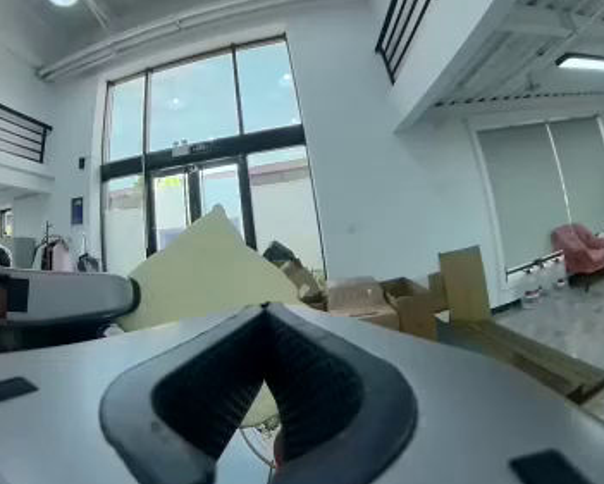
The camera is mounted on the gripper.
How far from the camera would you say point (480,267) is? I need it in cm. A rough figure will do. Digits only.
311
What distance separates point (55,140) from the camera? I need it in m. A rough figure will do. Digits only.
3.19
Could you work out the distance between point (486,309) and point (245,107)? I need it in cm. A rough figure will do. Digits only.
424
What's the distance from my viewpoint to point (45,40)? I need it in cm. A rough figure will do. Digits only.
246
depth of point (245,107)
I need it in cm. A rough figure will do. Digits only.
340
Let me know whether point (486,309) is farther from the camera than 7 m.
No.
